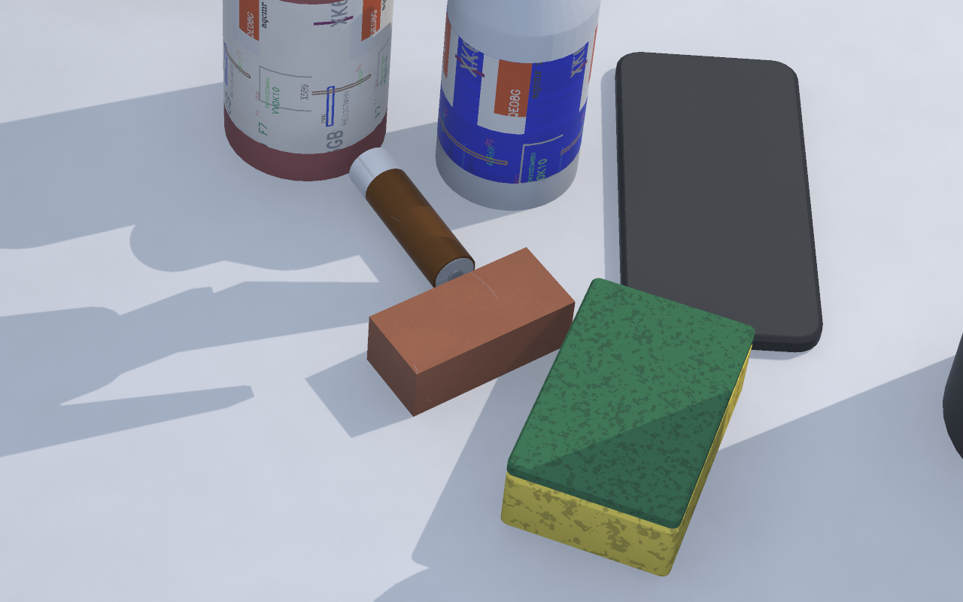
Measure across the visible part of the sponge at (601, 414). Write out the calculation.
Physical size: about 6.4 cm
Opposite edges: (540, 390), (714, 458)
Size in the image = sqrt((714 - 540)^2 + (458 - 390)^2) = 187 px
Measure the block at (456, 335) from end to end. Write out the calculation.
Physical size: about 7.4 cm
Opposite edges: (377, 373), (561, 287)
Size in the image = sqrt((561 - 377)^2 + (373 - 287)^2) = 203 px
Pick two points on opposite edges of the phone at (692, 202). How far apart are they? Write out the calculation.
Physical size: about 7.5 cm
Opposite edges: (619, 204), (810, 199)
Size in the image = sqrt((810 - 619)^2 + (204 - 199)^2) = 191 px
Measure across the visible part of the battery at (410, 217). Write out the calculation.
Physical size: about 1.8 cm
Opposite edges: (391, 232), (429, 203)
Size in the image = sqrt((429 - 391)^2 + (232 - 203)^2) = 48 px
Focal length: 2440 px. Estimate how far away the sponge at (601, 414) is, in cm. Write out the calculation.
Distance from the camera = focal length * physical size / size in the image = 2440 * 6.4 / 187 = 83.5 cm
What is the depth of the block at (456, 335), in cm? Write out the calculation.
Distance from the camera = focal length * physical size / size in the image = 2440 * 7.4 / 203 = 88.9 cm
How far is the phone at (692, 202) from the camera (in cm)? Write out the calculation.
Distance from the camera = focal length * physical size / size in the image = 2440 * 7.5 / 191 = 95.8 cm
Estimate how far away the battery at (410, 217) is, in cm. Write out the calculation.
Distance from the camera = focal length * physical size / size in the image = 2440 * 1.8 / 48 = 91.5 cm
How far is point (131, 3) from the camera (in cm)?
101.3
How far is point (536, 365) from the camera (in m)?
0.896
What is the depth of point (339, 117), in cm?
93.0
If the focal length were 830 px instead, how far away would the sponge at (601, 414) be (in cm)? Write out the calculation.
Distance from the camera = focal length * physical size / size in the image = 830 * 6.4 / 187 = 28.4 cm
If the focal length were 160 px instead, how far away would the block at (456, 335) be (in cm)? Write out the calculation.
Distance from the camera = focal length * physical size / size in the image = 160 * 7.4 / 203 = 5.8 cm
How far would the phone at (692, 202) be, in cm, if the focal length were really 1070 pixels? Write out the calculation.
Distance from the camera = focal length * physical size / size in the image = 1070 * 7.5 / 191 = 42.0 cm
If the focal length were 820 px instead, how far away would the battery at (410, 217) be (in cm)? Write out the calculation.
Distance from the camera = focal length * physical size / size in the image = 820 * 1.8 / 48 = 30.8 cm
